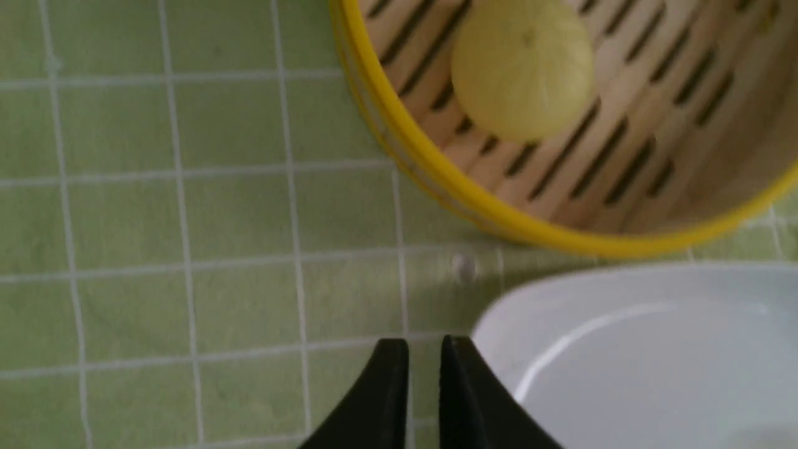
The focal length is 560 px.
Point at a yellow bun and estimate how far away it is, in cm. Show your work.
Pixel: (522, 69)
Edges: (451, 72), (594, 72)
Size in the image = 594 - 451 = 143 px
Physical size ~ 5.6 cm
Depth = focal length * physical size / size in the image = 560 * 5.6 / 143 = 21.9 cm
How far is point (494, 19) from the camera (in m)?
0.215
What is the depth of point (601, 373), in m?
0.278
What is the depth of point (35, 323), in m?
0.252
